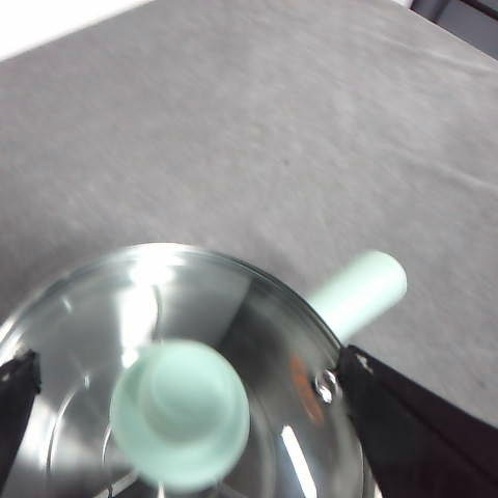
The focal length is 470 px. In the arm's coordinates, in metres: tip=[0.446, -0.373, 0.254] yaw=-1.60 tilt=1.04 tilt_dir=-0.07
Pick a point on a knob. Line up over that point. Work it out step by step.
Knob: pixel (180, 416)
Spot straight below the gripper: (186, 405)
Error right in the image ≈ -0.002 m
Error up in the image ≈ -0.003 m
Image right, in the arm's axes = (cos(yaw), sin(yaw)) = (cos(-1.60), sin(-1.60)) = (-0.029, -1.000)
Image up, in the arm's axes = (-sin(yaw), cos(yaw)) = (1.000, -0.029)
Move = error right * image right + error up * image up = -0.002 * (-0.029, -1.000) + (-0.003) * (1.000, -0.029) = (-0.003, 0.002) m
New position = tip + move = (0.446, -0.373) + (-0.003, 0.002) = (0.443, -0.371) m
Distance to move = sqrt((-0.003)^2 + 0.002^2) = 0.004 m
Lined up before moving (within 0.02 m)? 0.004 < 0.02, so yes
